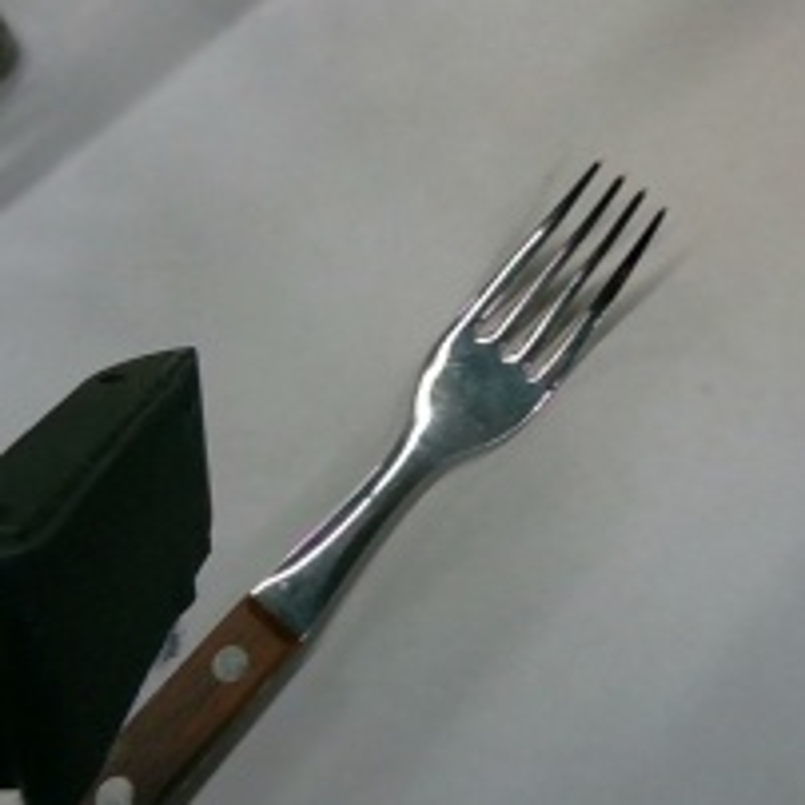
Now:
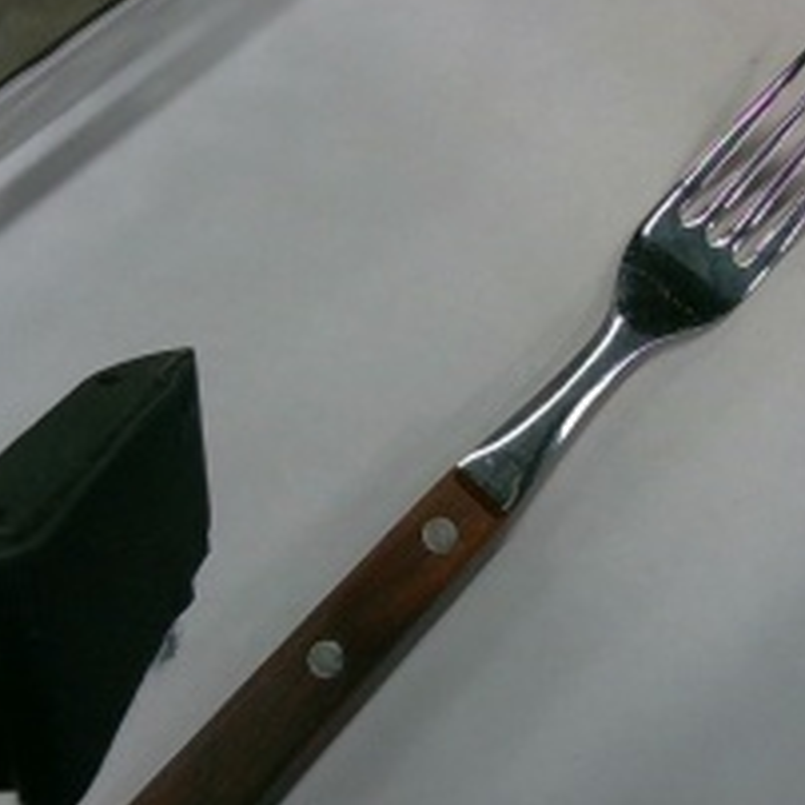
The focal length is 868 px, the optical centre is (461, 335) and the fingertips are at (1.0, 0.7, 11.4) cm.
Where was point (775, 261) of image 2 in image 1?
[564, 374]
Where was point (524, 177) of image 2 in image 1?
[327, 298]
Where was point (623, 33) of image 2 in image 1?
[423, 155]
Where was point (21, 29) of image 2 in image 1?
out of view
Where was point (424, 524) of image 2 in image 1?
[216, 652]
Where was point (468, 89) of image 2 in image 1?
[275, 211]
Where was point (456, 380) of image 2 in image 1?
[256, 504]
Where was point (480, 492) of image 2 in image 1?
[272, 618]
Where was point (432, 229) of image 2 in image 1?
[237, 352]
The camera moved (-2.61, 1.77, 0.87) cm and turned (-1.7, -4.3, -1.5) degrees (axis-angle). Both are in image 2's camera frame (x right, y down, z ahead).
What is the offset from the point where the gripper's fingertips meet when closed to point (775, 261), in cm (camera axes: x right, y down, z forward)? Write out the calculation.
Same point in image 1: (564, 374)
Lens distortion: small
With the camera's turn undone = (564, 374) rotated by (1.7, 4.3, 1.5) degrees = (630, 352)
Shift in x = 630 − 775 = -145 px
Pixels from centre = 630 − 461 = 169 px
Depth = (focal length × move right − pixels from centre × move ahead) ÷ shift = (868 × (-2.61) − 169 × 0.87) ÷ (-145) = (-2265.48 − 147.03) ÷ (-145) = -2412.51 ÷ (-145) = 16.6 cm
Right of the camera = (x − centre x) × depth ÷ focal length = (775 − 461) × 16.6 ÷ 868 = 6.0 cm
Down from the camera = (y − centre y) × depth ÷ focal length = (261 − 335) × 16.6 ÷ 868 = -1.4 cm
Offset = (right, down, depth) − fingertips = (6.0, -1.4, 16.6) − (1.0, 0.7, 11.4) = (5.0, -2.1, 5.2) cm
Between the fingers? no
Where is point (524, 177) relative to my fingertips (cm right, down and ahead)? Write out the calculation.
Same point in image 1: (327, 298)
Lens distortion: small
With the camera's turn undone = (327, 298) rotated by (1.7, 4.3, 1.5) degrees = (394, 270)
Shift in x = 394 − 524 = -130 px
Pixels from centre = 394 − 461 = -67 px
Depth = (focal length × move right − pixels from centre × move ahead) ÷ shift = (868 × (-2.61) − (-67) × 0.87) ÷ (-130) = (-2265.48 − (-58.29)) ÷ (-130) = -2207.19 ÷ (-130) = 17.0 cm
Right of the camera = (x − centre x) × depth ÷ focal length = (524 − 461) × 17.0 ÷ 868 = 1.2 cm
Down from the camera = (y − centre y) × depth ÷ focal length = (177 − 335) × 17.0 ÷ 868 = -3.1 cm
Offset = (right, down, depth) − fingertips = (1.2, -3.1, 17.0) − (1.0, 0.7, 11.4) = (0.2, -3.8, 5.6) cm
Between the fingers? no
